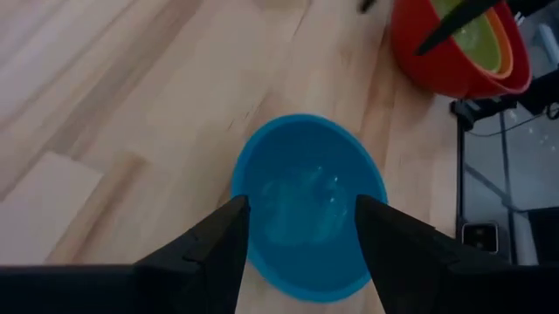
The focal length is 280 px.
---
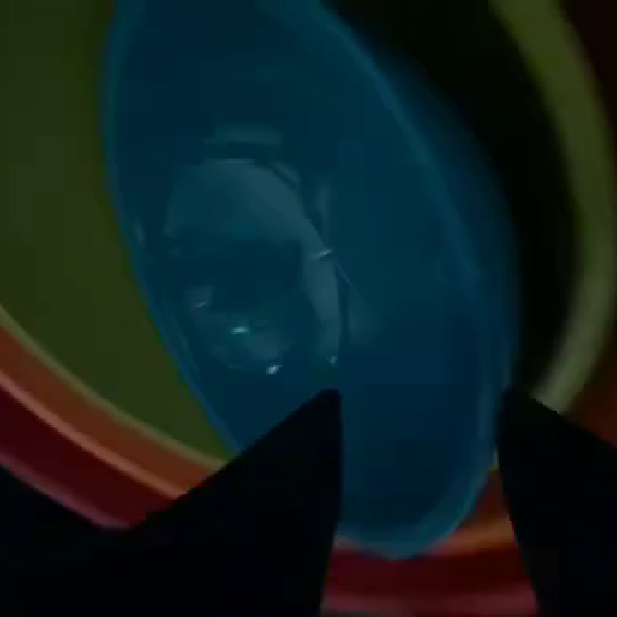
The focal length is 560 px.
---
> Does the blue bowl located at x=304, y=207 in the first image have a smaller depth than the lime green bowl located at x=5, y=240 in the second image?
no
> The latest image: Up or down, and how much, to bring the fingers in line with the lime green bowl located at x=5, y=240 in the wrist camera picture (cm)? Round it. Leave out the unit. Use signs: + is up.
+2
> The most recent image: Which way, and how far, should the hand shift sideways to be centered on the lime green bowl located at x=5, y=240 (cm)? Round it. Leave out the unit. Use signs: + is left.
+12
